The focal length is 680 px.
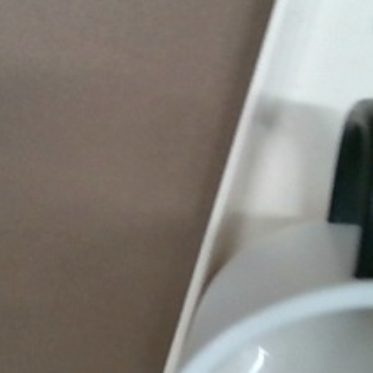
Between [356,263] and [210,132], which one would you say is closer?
[356,263]

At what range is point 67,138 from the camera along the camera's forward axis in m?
0.22

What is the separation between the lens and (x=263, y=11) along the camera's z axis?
20.5cm

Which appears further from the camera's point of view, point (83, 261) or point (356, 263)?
point (83, 261)

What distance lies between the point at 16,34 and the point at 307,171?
0.10 m

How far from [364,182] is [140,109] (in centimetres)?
9.3

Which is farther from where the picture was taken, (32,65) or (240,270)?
(32,65)

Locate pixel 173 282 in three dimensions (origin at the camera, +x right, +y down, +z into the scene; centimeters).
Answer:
(-0.4, 3.1, 22.0)

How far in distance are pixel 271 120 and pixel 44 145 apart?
7.2 cm

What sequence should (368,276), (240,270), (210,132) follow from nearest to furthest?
(368,276) → (240,270) → (210,132)

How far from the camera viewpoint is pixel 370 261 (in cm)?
13.5

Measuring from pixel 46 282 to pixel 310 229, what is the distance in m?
0.09

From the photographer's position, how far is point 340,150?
19.3 cm

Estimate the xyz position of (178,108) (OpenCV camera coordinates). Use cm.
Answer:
(-0.3, -2.4, 21.1)

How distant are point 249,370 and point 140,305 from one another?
4.1 centimetres

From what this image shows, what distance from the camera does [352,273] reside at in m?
0.14

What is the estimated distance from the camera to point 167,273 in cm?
22.0

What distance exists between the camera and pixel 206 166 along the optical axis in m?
0.21

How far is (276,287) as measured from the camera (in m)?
0.14

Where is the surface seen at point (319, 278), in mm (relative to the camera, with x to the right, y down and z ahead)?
(27, 19, 137)

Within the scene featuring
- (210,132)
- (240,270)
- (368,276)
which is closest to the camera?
(368,276)

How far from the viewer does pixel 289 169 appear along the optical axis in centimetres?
20.7

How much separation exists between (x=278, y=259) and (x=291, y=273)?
1.9 cm
